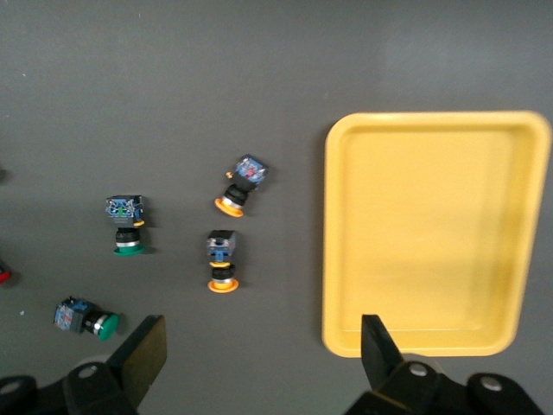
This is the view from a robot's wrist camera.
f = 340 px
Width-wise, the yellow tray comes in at 26.9 cm.
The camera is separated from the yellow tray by 44.3 cm.
